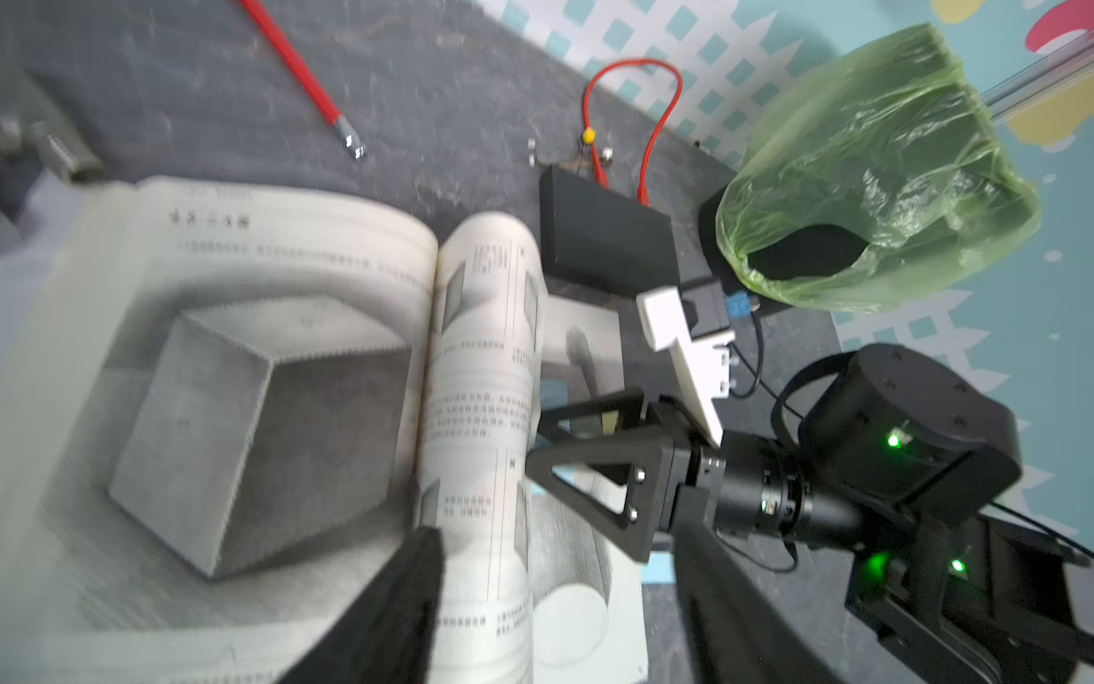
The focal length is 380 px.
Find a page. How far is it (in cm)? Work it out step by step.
Position in the image: (492, 293)
Endpoints: (420, 446), (526, 450)
Apparent size = √((526 − 420)² + (450 − 446)²) = 106 px
True size ≈ 5.4 cm
Depth = focal length × true size / apparent size = 380 × 5.4 / 106 = 19.4 cm
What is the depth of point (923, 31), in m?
0.329
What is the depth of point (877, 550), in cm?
20.5
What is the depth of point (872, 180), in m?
0.312
